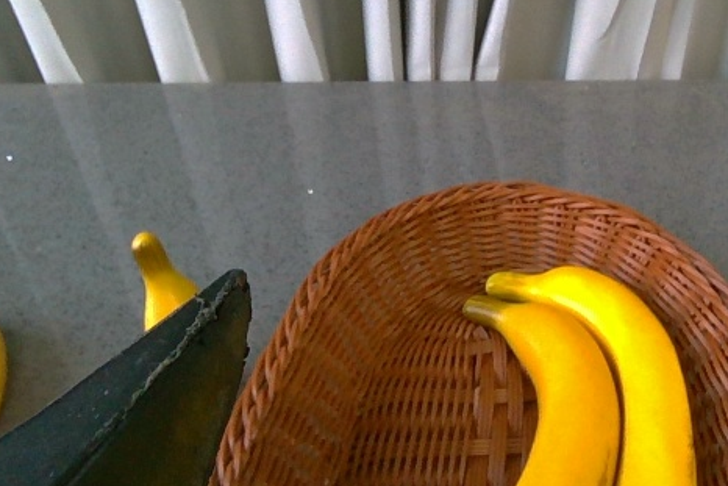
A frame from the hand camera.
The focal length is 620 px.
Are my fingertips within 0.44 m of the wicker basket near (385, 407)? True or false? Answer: true
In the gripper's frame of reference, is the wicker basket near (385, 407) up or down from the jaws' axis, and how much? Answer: down 8.5 in
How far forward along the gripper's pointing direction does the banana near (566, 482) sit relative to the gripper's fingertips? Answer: 3.0 in
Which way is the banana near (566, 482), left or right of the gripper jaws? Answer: right
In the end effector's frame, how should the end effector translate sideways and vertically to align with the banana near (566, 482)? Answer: right 1.5 in and down 6.9 in
